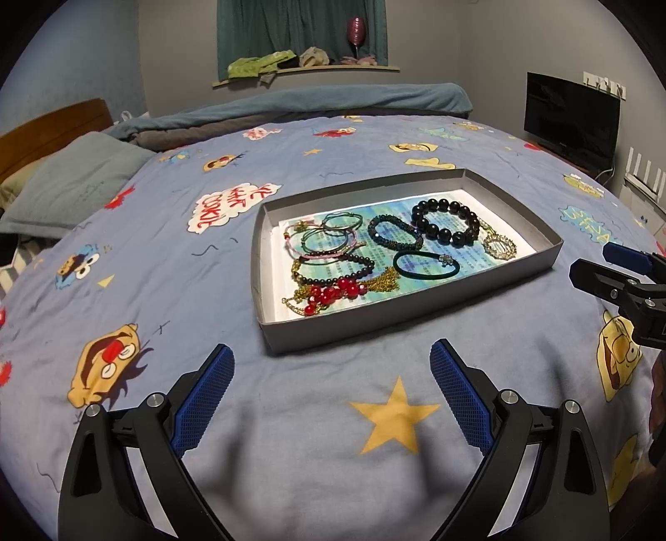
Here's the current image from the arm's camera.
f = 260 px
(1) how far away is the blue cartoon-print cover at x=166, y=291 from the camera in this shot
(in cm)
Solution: About 23.0 centimetres
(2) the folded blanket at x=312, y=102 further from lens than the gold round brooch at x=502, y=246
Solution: Yep
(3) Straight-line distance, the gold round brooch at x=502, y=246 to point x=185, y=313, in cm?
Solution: About 32.6 centimetres
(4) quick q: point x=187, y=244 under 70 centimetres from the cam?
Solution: Yep
